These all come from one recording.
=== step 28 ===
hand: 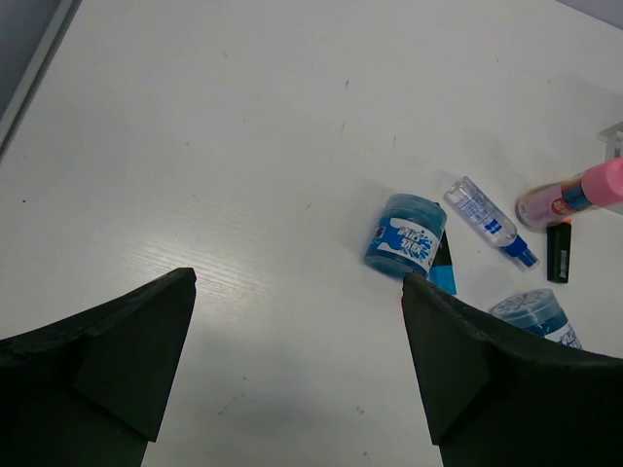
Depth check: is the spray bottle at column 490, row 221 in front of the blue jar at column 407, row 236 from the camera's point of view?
no
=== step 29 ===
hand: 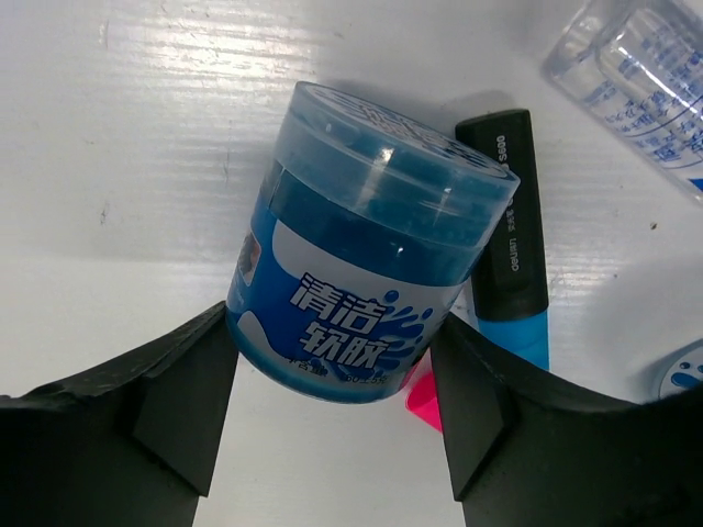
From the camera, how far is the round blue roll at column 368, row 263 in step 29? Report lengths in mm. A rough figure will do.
It's roughly 100 mm from the lens.
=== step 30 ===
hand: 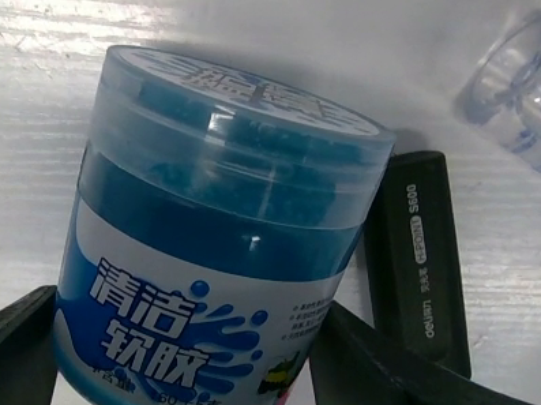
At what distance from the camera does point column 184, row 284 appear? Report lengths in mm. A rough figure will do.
101 mm, roughly.
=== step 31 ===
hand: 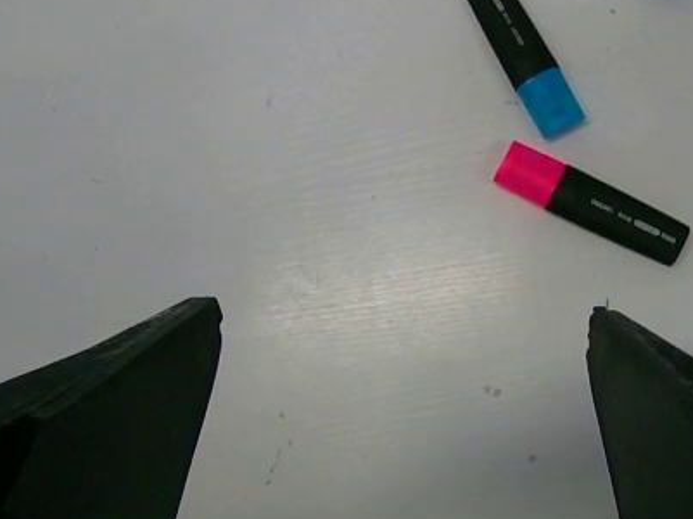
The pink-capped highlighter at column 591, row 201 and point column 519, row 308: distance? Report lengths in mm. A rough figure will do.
It comes to 69 mm.
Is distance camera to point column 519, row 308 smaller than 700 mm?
yes
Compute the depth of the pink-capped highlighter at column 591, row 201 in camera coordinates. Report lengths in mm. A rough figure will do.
The depth is 343 mm.
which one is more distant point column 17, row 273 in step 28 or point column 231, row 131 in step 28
Point column 231, row 131 in step 28.
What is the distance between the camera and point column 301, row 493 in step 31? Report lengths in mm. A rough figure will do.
Close to 380 mm.
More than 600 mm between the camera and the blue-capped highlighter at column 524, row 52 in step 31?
no
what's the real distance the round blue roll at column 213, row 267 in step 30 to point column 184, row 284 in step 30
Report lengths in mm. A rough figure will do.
About 7 mm apart.
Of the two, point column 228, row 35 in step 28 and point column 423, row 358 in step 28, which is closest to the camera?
Point column 423, row 358 in step 28 is closest.
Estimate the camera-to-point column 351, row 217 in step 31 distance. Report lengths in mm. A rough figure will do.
I'd say 389 mm.
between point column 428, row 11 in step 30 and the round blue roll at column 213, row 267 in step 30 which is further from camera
I'd go with point column 428, row 11 in step 30.
